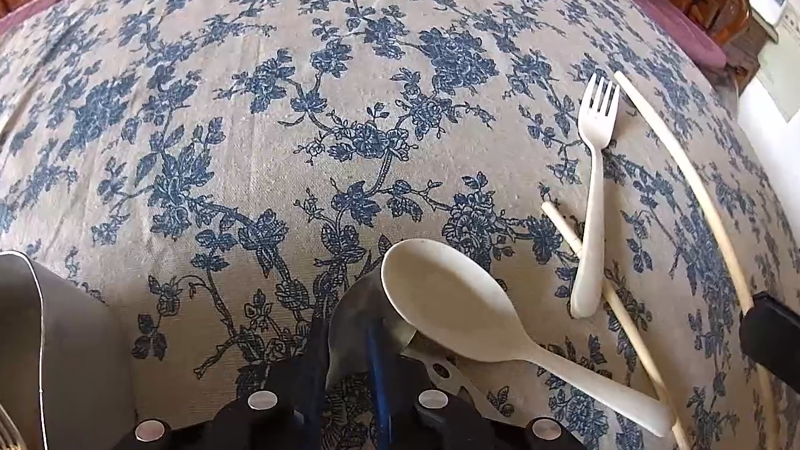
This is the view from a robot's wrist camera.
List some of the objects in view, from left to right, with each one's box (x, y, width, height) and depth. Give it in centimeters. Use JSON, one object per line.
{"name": "white plastic spoon", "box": [381, 238, 293, 198], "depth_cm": 13.0}
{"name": "metal fork", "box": [570, 73, 49, 245], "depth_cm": 17.8}

